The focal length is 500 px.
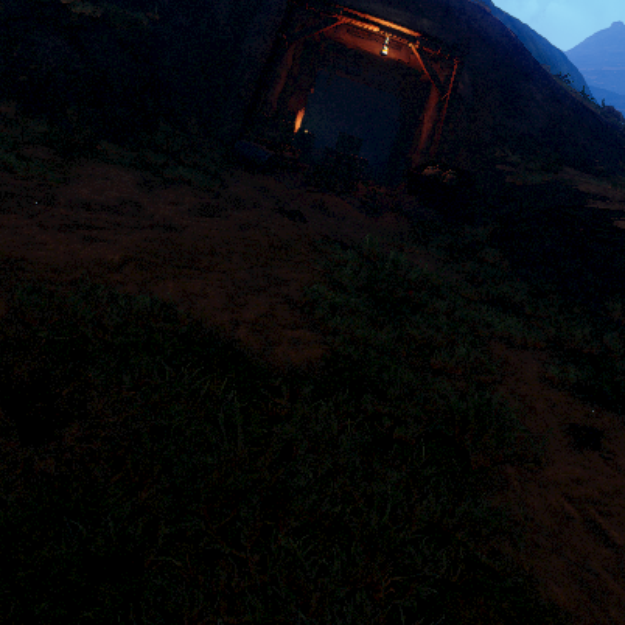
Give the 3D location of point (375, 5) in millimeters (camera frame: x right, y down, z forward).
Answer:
(2099, -10388, 15531)

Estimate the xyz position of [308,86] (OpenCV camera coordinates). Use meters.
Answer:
(-0.14, -8.15, 17.15)

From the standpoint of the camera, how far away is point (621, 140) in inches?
623

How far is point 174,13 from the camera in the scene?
14.2 m

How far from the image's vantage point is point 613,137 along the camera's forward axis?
1568cm

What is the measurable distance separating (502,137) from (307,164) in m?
6.58

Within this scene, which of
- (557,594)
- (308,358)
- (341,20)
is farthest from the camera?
(341,20)

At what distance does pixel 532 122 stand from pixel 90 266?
15.1m

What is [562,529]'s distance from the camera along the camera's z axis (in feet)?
9.16

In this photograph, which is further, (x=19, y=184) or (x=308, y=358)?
(x=19, y=184)

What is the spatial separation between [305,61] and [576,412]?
49.6 ft

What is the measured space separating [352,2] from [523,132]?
6902 mm

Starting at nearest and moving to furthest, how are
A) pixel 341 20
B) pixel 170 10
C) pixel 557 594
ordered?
pixel 557 594 → pixel 341 20 → pixel 170 10

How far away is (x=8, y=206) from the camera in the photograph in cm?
543

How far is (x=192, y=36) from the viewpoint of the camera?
1421 centimetres

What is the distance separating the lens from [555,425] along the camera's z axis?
4.16m

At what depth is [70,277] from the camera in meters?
4.25

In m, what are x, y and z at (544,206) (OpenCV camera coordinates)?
(5.31, -2.43, 10.63)

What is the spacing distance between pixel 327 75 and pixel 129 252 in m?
24.1

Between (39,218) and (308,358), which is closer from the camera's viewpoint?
(308,358)

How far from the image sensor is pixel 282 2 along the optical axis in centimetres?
1477

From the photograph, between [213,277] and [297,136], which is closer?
[213,277]

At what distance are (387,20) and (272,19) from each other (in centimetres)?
405
